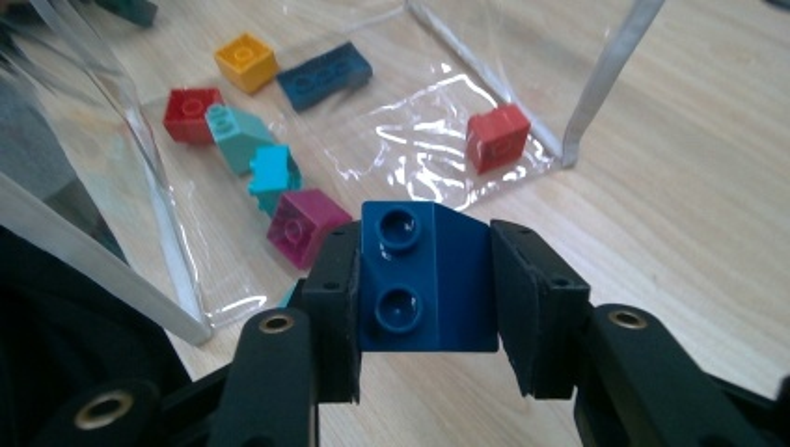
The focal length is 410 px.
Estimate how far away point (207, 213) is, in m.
0.25
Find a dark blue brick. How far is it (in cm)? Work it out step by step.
Pixel: (338, 69)
Edge pixels: (286, 94), (364, 59)
Size in the image = √((364 - 286)² + (94 - 59)²) = 85 px
Physical size ≈ 6.3 cm
Distance = focal length · physical size / size in the image = 410 · 6.3 / 85 = 30.4 cm
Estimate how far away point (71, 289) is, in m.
0.29
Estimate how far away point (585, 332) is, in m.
0.07
